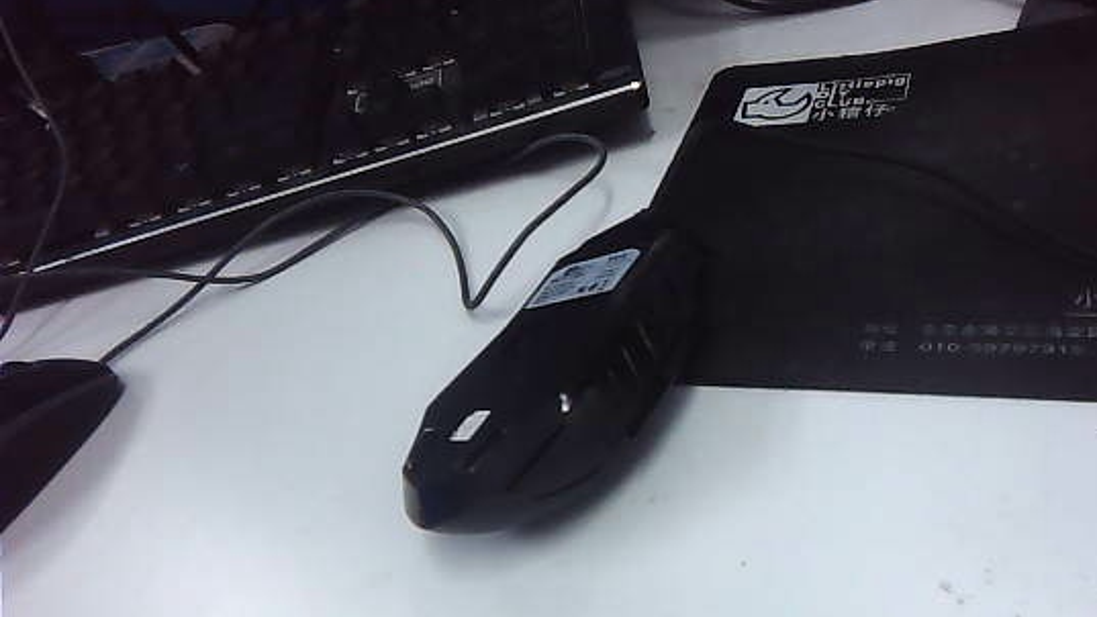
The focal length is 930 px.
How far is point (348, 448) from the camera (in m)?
0.311
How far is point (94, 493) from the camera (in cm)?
32.5
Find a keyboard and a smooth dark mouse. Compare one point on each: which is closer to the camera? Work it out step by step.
Keyboard: pixel (434, 74), depth ≈ 42.5 cm
Smooth dark mouse: pixel (546, 407), depth ≈ 23.2 cm
Compare the depths: 23.2 < 42.5
Closer to the camera: smooth dark mouse
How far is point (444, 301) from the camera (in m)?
0.361
